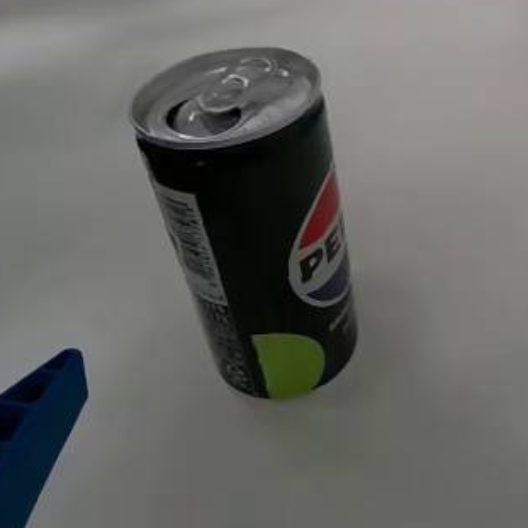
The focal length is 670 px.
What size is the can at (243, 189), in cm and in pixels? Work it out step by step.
Real size ~ 11.2 cm
Opposite edges: (216, 51), (285, 399)
Size in pixels = sqrt((285 - 216)**2 + (399 - 51)**2) = 355 px
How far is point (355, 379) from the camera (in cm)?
22.1
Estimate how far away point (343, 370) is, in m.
0.225
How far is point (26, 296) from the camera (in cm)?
27.4
